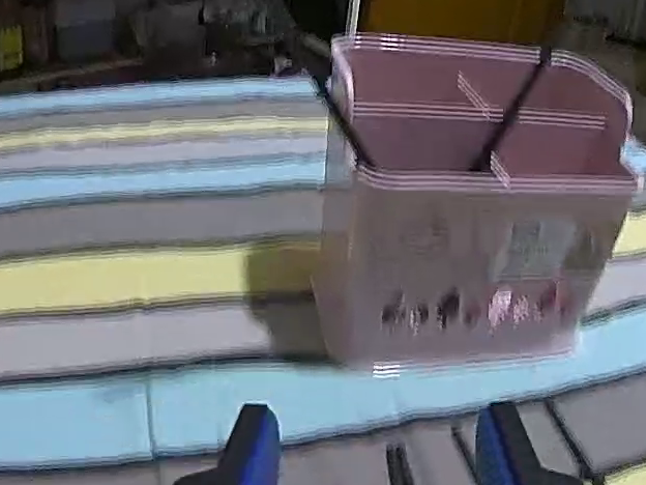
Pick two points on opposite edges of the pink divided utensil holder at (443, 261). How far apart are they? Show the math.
Physical size ≈ 17.0 cm
Opposite edges: (467, 358), (492, 45)
Apparent size = √((492 − 467)² + (358 − 45)²) = 314 px
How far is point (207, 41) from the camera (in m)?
1.544
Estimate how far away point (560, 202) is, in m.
0.283
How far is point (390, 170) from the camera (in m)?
0.302
